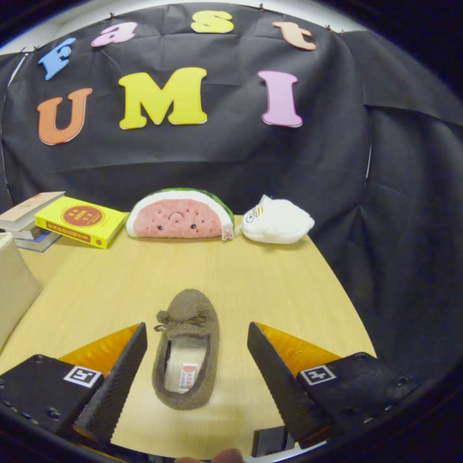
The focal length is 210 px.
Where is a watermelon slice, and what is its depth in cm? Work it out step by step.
Location: (180, 216)
Edge pixels: (131, 213), (230, 215)
Size in pixels = sqrt((230 - 131)^2 + (215 - 213)^2) = 99 px
Physical size: about 27.2 cm
Distance from the camera = focal length * physical size / size in pixels = 210 * 27.2 / 99 = 57.7 cm
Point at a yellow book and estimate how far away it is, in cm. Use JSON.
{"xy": [81, 220], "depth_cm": 54.4}
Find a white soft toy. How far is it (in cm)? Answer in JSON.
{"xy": [276, 222], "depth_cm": 50.0}
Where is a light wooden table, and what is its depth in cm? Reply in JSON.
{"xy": [274, 289], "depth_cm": 38.5}
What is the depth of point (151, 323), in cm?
31.1
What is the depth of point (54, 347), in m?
0.228
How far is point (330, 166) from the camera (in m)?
0.710
